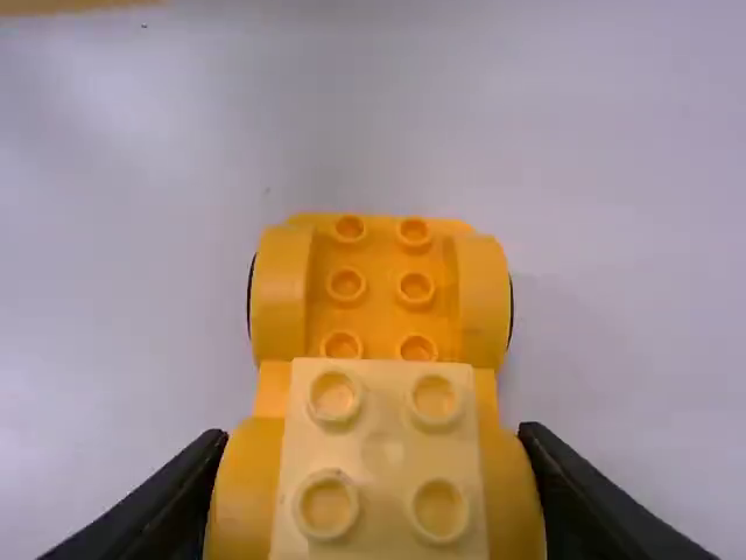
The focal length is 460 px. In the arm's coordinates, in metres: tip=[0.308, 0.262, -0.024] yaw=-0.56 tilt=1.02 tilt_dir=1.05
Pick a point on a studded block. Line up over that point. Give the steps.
Studded block: pixel (380, 468)
Going straight down, the gripper lands at: (377, 453)
Gap right in the picture: about 0.003 m
Gap up in the picture: about -0.008 m
Picture right, in the arm's axes = (cos(yaw), sin(yaw)) = (cos(-0.56), sin(-0.56)) = (0.847, -0.531)
Picture up, in the arm's axes = (-sin(yaw), cos(yaw)) = (0.531, 0.847)
Move = gap right * picture right + gap up * picture up = 0.003 * (0.847, -0.531) + (-0.008) * (0.531, 0.847) = (-0.002, -0.008) m
Goal = tip + move = (0.308, 0.262) + (-0.002, -0.008) = (0.306, 0.254) m
Length of the move = sqrt((-0.002)^2 + (-0.008)^2) = 0.008 m
Lined up before the move (within 0.02 m)? 0.008 < 0.02, so yes
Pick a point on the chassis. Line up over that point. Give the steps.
Chassis: pixel (382, 258)
Going straight down, the gripper lands at: (377, 453)
Gap right in the picture: about 0.003 m
Gap up in the picture: about 0.038 m
Picture right, in the arm's axes = (cos(yaw), sin(yaw)) = (cos(-0.56), sin(-0.56)) = (0.847, -0.531)
Picture up, in the arm's axes = (-sin(yaw), cos(yaw)) = (0.531, 0.847)
Move = gap right * picture right + gap up * picture up = 0.003 * (0.847, -0.531) + 0.038 * (0.531, 0.847) = (0.023, 0.031) m
Goal = tip + move = (0.308, 0.262) + (0.023, 0.031) = (0.331, 0.293) m
Length of the move = sqrt(0.023^2 + 0.031^2) = 0.039 m
Lined up before the move (within 0.02 m)? 0.039 >= 0.02, so no
